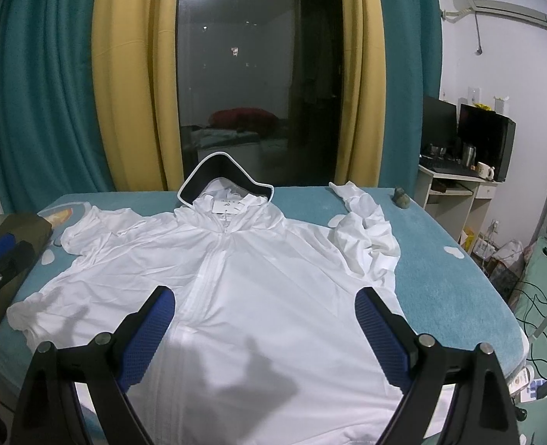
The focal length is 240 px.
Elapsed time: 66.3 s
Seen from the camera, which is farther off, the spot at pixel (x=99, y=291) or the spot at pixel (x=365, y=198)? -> The spot at pixel (x=365, y=198).
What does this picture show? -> It shows a white hooded garment laid flat on a blue surface in a room with curtains and a desk, seen from behind dark gripper jaws.
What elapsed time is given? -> 66.3 s
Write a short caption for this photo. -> White hooded garment laid out before a robot gripper
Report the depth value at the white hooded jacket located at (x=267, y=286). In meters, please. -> 0.329 m.
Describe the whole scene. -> A white hooded garment is spread out on a blue surface, with its sleeves stretched out to the sides and dark gripper parts with blue pads in the foreground. Behind it are teal and yellow curtains on either side of a dark, reflective window. To the right, a small desk holds dark monitors and a white mug, with loose cables on the floor nearby.
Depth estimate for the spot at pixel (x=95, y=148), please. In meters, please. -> 0.605 m.
